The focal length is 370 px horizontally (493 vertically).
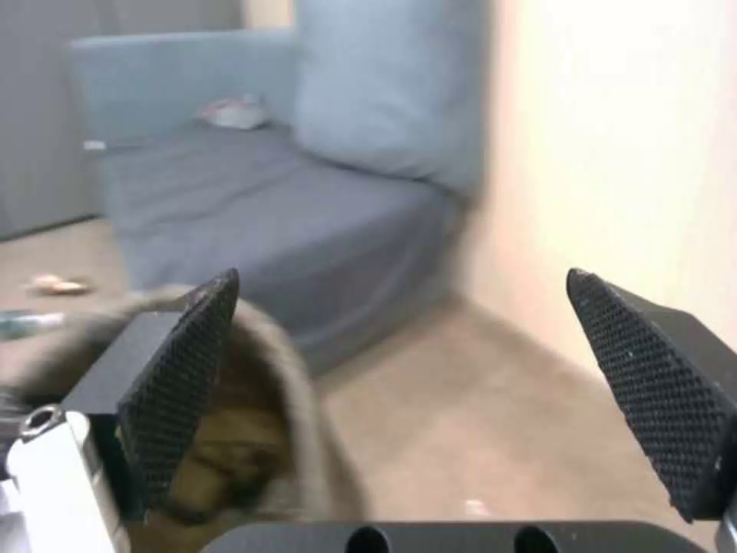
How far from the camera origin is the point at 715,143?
587 millimetres

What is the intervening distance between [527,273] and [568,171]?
22.8 cm

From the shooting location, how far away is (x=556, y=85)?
75.9 cm

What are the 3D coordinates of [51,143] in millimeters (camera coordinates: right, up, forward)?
(-1331, 417, 1560)

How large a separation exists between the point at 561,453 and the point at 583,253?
324 mm

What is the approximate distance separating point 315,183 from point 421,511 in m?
0.638

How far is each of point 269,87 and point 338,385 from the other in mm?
1085

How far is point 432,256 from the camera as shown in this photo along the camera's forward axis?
0.992 metres

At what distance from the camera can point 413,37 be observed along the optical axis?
0.858 m

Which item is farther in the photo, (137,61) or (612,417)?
(137,61)

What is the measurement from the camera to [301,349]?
791mm

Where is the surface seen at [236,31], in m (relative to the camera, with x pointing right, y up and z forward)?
(-0.629, 0.867, 1.768)

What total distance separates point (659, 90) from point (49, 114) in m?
2.035

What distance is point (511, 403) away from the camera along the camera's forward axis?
84.0 cm

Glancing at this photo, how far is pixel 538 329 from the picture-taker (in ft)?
3.194

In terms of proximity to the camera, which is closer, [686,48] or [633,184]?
[686,48]

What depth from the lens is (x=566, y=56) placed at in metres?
0.729

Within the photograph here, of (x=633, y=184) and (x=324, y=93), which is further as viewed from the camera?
(x=324, y=93)

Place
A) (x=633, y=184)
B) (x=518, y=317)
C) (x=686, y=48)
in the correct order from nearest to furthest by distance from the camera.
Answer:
(x=686, y=48) < (x=633, y=184) < (x=518, y=317)

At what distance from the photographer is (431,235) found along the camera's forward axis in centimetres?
96.4

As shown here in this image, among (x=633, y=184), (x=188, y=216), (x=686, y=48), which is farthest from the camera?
(x=188, y=216)

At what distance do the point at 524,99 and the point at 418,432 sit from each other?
591mm

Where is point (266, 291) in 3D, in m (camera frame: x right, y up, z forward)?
(-0.191, -0.022, 0.704)
